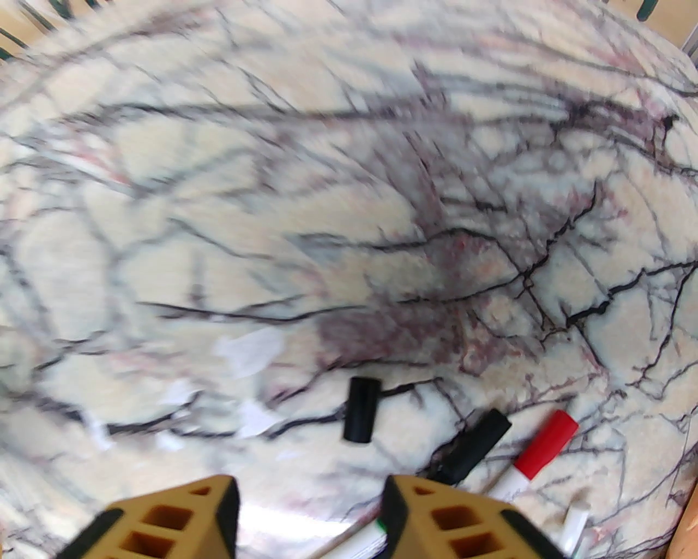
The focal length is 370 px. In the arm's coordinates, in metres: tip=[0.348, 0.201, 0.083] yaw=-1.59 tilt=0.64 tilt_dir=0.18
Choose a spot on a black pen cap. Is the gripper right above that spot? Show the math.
Black pen cap: pixel (488, 432)
Spot straight below the gripper: (343, 412)
Error right in the image ≈ 0.069 m
Error up in the image ≈ -0.014 m
Image right, in the arm's axes = (cos(yaw), sin(yaw)) = (cos(-1.59), sin(-1.59)) = (-0.019, -1.000)
Image up, in the arm's axes = (-sin(yaw), cos(yaw)) = (1.000, -0.019)
Move = error right × image right + error up × image up = 0.069 × (-0.019, -1.000) + (-0.014) × (1.000, -0.019) = (-0.015, -0.069) m
Goal = tip + move = (0.348, 0.201) + (-0.015, -0.069) = (0.333, 0.132) m
Length of the move = √((-0.015)² + (-0.069)²) = 0.071 m
Lined up (within 0.02 m)? 0.071 ≥ 0.02, so no
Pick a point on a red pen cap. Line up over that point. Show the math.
Red pen cap: pixel (558, 432)
Spot straight below the gripper: (343, 412)
Error right in the image ≈ 0.110 m
Error up in the image ≈ -0.019 m
Image right, in the arm's axes = (cos(yaw), sin(yaw)) = (cos(-1.59), sin(-1.59)) = (-0.019, -1.000)
Image up, in the arm's axes = (-sin(yaw), cos(yaw)) = (1.000, -0.019)
Move = error right × image right + error up × image up = 0.110 × (-0.019, -1.000) + (-0.019) × (1.000, -0.019) = (-0.021, -0.110) m
Goal = tip + move = (0.348, 0.201) + (-0.021, -0.110) = (0.327, 0.091) m
Length of the move = √((-0.021)² + (-0.110)²) = 0.112 m
Lined up already (within 0.02 m)? 0.112 ≥ 0.02, so no
